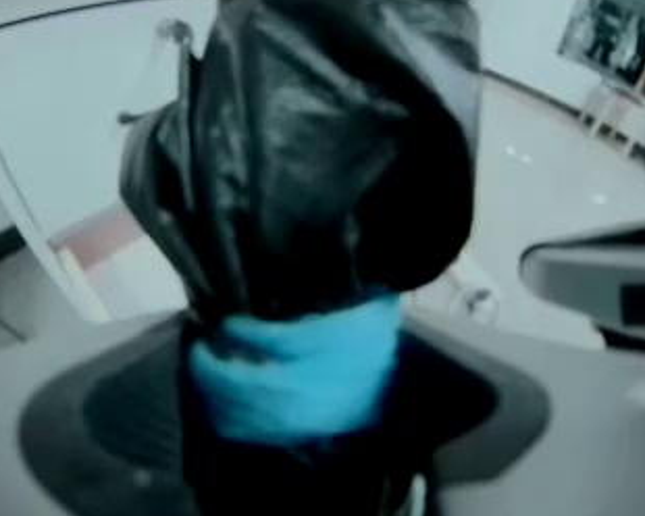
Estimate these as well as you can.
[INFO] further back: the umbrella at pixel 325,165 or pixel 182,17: pixel 182,17
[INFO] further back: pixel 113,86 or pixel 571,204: pixel 571,204
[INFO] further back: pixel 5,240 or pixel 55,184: pixel 5,240
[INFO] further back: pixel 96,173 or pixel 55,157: pixel 96,173
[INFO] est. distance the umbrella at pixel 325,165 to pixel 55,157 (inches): 9.6
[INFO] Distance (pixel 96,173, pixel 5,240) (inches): 28.7
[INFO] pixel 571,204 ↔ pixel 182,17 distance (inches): 66.0
